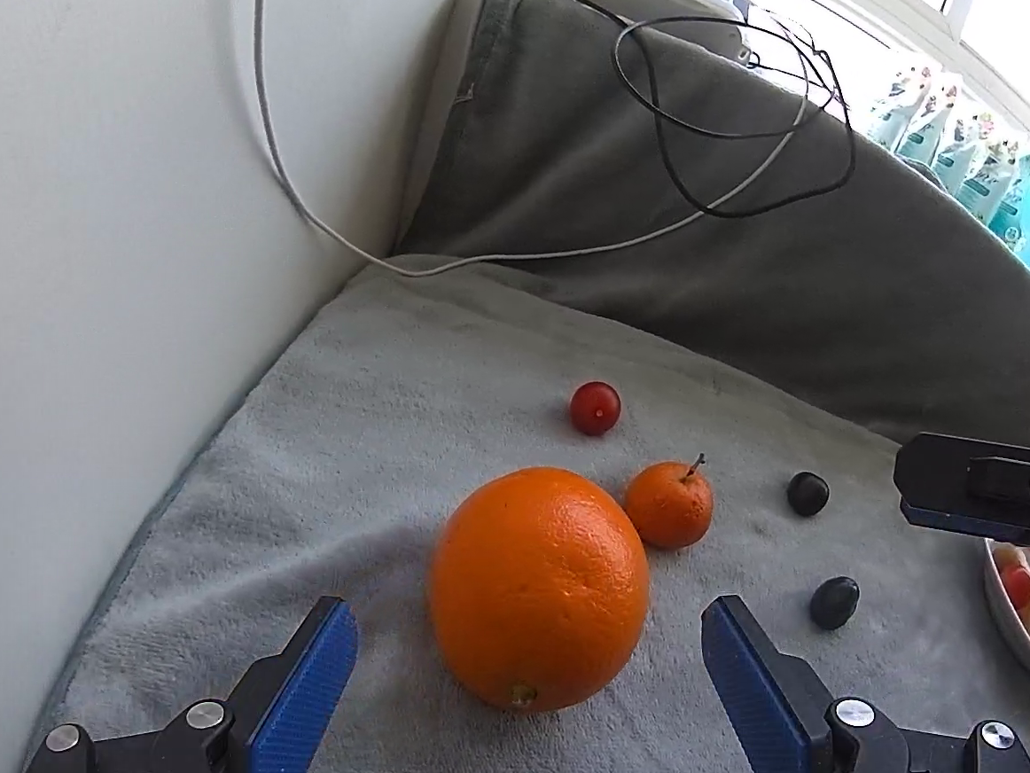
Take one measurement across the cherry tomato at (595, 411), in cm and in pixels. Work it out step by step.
Physical span ≈ 2.7 cm
Opposite edges: (595, 380), (595, 436)
Span in the image = 436 − 380 = 56 px
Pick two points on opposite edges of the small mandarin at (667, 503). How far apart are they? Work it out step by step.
Physical span ≈ 3.7 cm
Opposite edges: (659, 462), (678, 549)
Span in the image = √((678 − 659)² + (549 − 462)²) = 89 px
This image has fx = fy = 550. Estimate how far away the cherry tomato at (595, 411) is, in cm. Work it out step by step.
Depth = focal length × physical span / span in the image = 550 × 2.7 / 56 = 26.5 cm
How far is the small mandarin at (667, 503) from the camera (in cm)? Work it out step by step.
Depth = focal length × physical span / span in the image = 550 × 3.7 / 89 = 22.9 cm
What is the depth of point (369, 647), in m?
0.153
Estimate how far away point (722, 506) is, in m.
0.254
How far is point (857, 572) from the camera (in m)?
0.250
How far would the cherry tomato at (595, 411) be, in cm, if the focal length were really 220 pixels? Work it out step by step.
Depth = focal length × physical span / span in the image = 220 × 2.7 / 56 = 10.6 cm
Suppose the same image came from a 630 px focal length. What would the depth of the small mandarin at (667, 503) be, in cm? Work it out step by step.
Depth = focal length × physical span / span in the image = 630 × 3.7 / 89 = 26.2 cm
